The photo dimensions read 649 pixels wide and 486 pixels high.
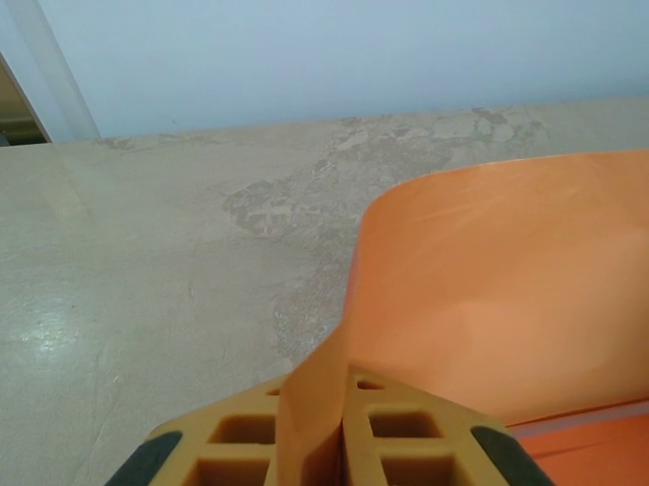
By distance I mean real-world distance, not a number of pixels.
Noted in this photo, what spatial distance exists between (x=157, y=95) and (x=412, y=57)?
13.08 inches

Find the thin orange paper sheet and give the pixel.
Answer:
(487, 284)

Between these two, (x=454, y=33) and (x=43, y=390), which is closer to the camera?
(x=43, y=390)

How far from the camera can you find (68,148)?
1.484 feet

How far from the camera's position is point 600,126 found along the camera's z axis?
0.477 metres

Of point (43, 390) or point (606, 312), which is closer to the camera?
point (606, 312)

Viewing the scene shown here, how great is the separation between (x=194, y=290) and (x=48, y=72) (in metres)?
0.366

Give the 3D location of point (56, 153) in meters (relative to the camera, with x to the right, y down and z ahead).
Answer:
(-0.301, -0.099, 0.446)

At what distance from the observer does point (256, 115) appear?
538 mm

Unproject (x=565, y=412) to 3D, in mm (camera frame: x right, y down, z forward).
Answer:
(96, 67, 153)

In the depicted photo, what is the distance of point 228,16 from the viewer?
0.450m

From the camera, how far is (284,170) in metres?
0.417

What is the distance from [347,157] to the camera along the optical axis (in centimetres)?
43.3

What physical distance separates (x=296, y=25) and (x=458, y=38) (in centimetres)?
20.9

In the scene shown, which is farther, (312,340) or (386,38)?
(386,38)

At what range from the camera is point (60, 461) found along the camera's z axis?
8.86 inches

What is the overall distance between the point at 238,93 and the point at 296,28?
109mm

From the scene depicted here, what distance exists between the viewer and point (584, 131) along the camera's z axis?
469 millimetres
